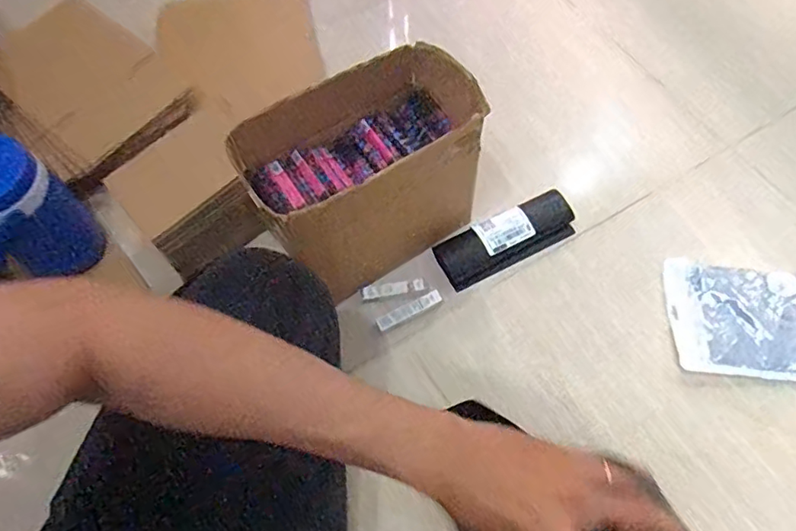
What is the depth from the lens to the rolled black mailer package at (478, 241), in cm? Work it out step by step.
Edge pixels: (442, 270), (570, 206)
Real span across the view ~ 20.4 cm
Span in pixels = sqrt((570 - 442)**2 + (270 - 206)**2) = 143 px
Focal length ~ 560 px
Depth = focal length * real span / span in pixels = 560 * 20.4 / 143 = 79.9 cm
